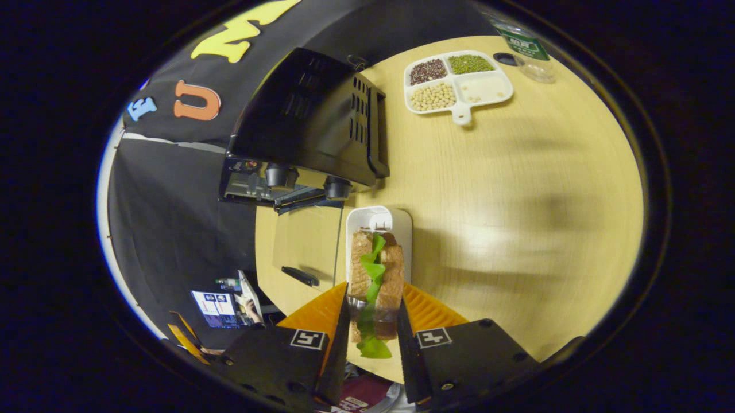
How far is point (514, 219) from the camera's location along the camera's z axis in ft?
0.447

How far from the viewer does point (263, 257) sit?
0.666 m

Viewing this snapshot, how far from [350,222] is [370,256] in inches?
4.44

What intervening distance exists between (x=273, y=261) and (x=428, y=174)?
601 mm

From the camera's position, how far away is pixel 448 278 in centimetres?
17.3

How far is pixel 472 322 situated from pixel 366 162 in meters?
0.211

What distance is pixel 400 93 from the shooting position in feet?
0.827

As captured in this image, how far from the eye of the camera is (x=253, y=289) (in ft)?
2.957

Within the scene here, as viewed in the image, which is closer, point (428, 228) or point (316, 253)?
point (428, 228)

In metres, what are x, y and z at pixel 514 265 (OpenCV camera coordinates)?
(0.138, 0.059, 0.128)

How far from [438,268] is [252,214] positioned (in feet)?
4.442

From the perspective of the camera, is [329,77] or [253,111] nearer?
[253,111]

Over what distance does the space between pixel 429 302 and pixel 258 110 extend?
221 millimetres

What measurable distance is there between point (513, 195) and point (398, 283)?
0.143 meters

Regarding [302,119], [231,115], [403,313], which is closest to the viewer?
[403,313]

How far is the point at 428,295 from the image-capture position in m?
0.110

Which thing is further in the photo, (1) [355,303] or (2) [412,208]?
(2) [412,208]

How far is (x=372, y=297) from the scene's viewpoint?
10.5 centimetres

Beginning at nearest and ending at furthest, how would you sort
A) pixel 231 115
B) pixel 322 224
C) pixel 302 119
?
pixel 302 119 → pixel 322 224 → pixel 231 115

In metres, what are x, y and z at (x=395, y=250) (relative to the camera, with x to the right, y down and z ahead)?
(0.017, 0.028, 0.113)

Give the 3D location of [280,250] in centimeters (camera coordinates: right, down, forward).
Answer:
(-27.1, 13.8, 50.9)

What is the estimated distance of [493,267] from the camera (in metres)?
0.143

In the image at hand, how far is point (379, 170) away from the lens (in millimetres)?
235
